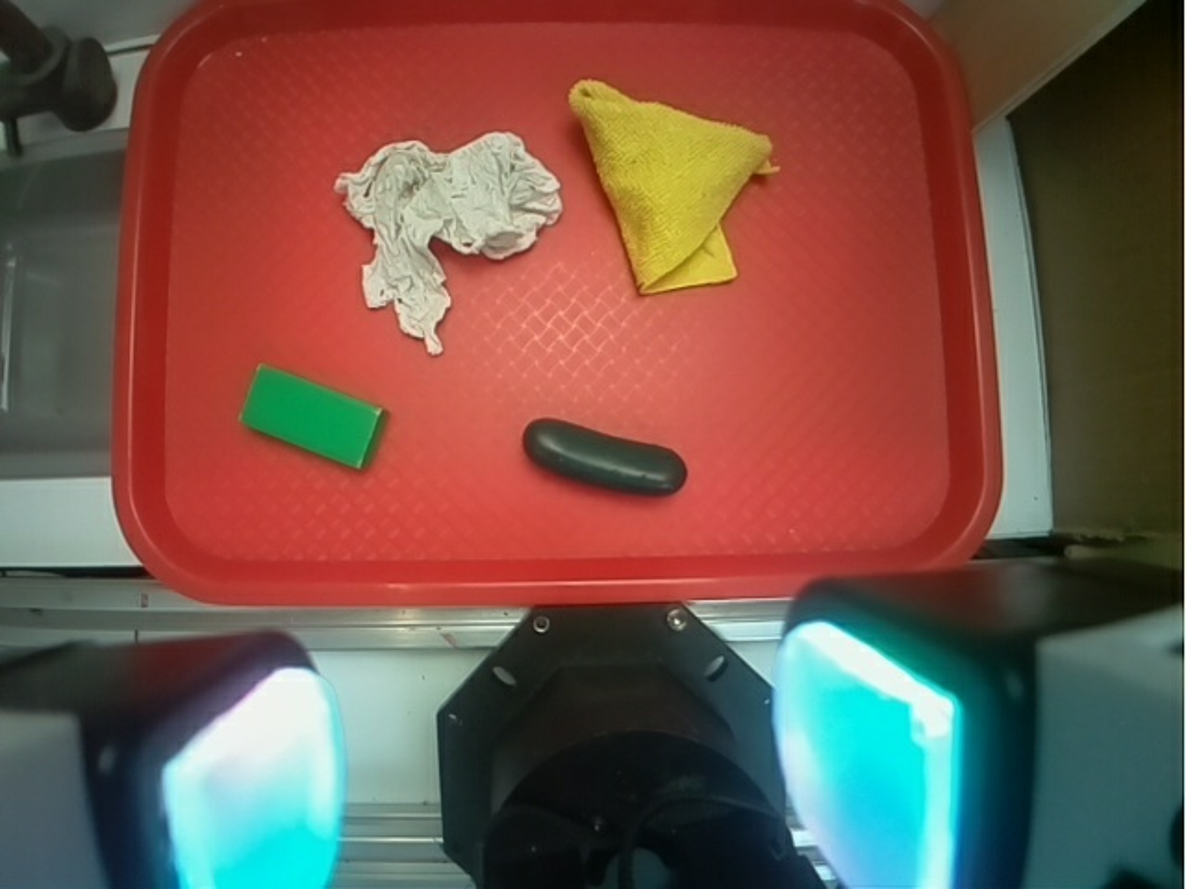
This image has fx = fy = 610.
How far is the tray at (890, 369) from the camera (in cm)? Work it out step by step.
Physical size ≈ 40.8 cm
Opposite edges: (119, 302), (988, 302)
Size in the image = 988 - 119 = 869 px
Depth = focal length * physical size / size in the image = 610 * 40.8 / 869 = 28.6 cm
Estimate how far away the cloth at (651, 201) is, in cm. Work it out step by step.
Physical size ≈ 6.9 cm
Opposite edges: (631, 266), (680, 110)
Size in the image = sqrt((680 - 631)^2 + (266 - 110)^2) = 164 px
Depth = focal length * physical size / size in the image = 610 * 6.9 / 164 = 25.7 cm
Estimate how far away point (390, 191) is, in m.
0.27
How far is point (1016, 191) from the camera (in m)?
0.29
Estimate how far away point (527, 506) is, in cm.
27.9
